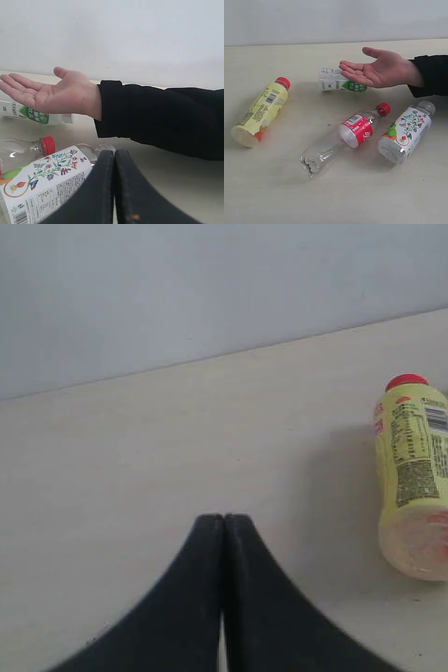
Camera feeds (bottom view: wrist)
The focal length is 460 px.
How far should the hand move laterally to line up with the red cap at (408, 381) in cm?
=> right 16.6
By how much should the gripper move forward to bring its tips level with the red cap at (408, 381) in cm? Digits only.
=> 30.9
